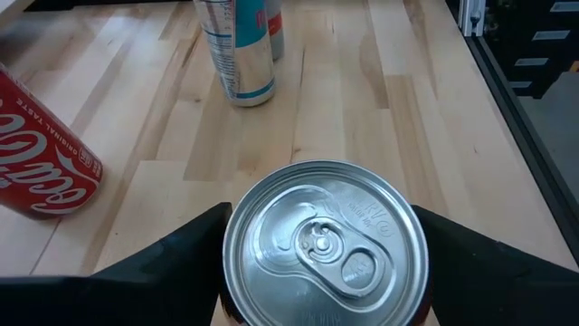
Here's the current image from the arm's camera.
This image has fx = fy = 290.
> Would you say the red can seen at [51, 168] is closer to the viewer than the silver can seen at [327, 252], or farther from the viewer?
Farther.
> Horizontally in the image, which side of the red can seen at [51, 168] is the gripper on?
Right.
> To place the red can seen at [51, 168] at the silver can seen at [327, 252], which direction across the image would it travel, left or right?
Right.
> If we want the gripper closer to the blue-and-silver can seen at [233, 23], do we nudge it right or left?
Left.
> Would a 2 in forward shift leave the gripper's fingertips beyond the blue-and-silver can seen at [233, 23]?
No.
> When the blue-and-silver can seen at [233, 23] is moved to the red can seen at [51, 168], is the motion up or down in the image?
Down.
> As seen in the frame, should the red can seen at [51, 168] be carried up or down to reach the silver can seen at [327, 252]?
Down.
